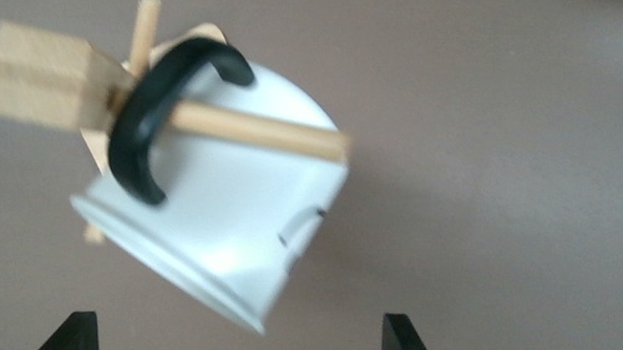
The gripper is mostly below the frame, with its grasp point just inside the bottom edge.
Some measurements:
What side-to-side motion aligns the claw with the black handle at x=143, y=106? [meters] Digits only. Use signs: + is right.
-0.029
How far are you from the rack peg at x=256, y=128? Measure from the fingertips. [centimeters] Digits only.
7.2
